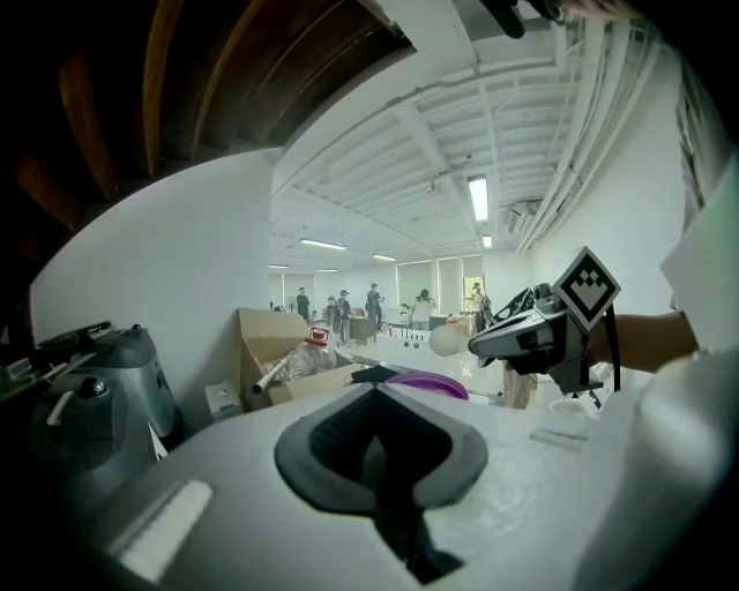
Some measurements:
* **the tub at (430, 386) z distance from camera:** 0.35 m
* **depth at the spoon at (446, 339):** 0.24 m
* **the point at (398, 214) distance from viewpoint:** 2.91 m
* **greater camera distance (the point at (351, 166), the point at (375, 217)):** The point at (375, 217)
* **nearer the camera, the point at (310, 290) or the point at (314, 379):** The point at (314, 379)
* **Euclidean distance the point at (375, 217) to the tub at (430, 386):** 3.22 m
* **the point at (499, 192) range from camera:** 1.94 m
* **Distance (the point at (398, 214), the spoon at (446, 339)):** 3.11 m
